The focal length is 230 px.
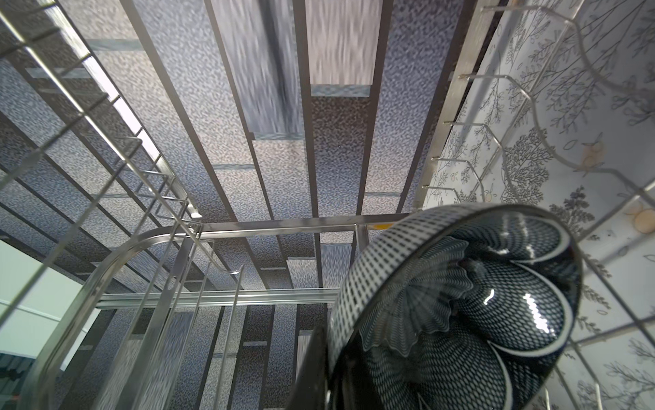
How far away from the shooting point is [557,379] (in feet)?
0.563

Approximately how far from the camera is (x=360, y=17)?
249 mm

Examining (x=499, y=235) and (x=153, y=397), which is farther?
(x=153, y=397)

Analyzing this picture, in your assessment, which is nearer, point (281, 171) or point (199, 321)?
point (281, 171)

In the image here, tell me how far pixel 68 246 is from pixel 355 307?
81.2 cm

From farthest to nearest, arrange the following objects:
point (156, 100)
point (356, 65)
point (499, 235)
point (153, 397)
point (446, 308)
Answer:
1. point (153, 397)
2. point (156, 100)
3. point (356, 65)
4. point (446, 308)
5. point (499, 235)

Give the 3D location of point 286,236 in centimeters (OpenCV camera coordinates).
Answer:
(-10.7, 6.7, 54.8)

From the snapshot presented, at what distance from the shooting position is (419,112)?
0.325 m

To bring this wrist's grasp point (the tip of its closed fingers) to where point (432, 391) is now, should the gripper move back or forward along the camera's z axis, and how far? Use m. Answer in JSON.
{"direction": "forward", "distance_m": 0.025}

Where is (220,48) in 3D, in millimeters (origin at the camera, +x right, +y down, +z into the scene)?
(-129, -174, 268)

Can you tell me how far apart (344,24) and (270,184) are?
26.0 cm

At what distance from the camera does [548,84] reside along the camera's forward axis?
17.5cm

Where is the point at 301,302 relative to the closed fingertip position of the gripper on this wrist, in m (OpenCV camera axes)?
(-0.099, 0.244, 0.665)

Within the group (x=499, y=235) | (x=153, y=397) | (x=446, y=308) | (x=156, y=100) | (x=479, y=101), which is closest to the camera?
(x=499, y=235)

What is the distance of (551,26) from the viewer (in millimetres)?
172

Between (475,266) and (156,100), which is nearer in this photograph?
(475,266)

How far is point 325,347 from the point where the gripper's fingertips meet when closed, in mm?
18

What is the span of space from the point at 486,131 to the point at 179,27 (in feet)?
1.157

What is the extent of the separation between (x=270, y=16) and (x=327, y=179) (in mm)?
230

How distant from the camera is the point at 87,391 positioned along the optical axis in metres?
0.632

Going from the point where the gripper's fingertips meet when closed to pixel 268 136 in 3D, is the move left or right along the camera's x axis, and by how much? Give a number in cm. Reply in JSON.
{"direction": "left", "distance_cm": 9.6}

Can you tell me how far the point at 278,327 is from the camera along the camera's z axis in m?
0.726

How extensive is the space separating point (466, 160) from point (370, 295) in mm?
270

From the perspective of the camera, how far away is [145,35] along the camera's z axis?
0.259m

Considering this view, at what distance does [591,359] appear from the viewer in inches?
5.87

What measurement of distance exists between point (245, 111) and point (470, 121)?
0.957 ft

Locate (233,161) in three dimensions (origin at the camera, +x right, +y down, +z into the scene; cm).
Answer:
(-16.5, -7.1, 38.8)
